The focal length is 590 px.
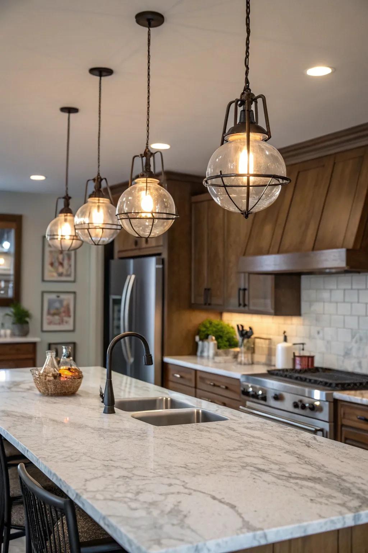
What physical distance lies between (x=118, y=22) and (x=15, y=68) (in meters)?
0.82

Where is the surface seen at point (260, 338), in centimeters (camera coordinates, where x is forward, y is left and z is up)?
(540, -70, -57)

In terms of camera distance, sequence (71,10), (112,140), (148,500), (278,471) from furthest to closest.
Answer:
(112,140)
(71,10)
(278,471)
(148,500)

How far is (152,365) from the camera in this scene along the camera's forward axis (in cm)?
563

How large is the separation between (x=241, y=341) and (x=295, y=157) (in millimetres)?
1674

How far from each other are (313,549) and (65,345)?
243 inches

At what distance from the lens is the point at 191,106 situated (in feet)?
12.2

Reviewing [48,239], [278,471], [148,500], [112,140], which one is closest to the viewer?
[148,500]

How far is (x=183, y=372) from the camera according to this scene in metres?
5.38

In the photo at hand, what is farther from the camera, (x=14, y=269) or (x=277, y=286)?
(x=14, y=269)

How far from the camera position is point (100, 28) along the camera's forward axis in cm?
261

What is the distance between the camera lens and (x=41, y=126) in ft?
13.8

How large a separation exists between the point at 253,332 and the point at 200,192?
156cm

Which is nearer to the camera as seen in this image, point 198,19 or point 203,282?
point 198,19

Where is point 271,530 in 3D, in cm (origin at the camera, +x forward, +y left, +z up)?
(135, -20, -58)

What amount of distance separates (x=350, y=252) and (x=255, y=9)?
191 cm

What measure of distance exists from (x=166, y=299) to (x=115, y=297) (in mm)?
992

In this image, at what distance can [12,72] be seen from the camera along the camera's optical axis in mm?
3156

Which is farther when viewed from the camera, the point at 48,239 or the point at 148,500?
the point at 48,239

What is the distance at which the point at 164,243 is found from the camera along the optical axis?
5.75 meters

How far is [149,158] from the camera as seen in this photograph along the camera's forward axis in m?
2.74

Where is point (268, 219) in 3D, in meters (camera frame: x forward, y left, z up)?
(4.79, -0.69, 0.47)

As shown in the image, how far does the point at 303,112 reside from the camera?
3.76m
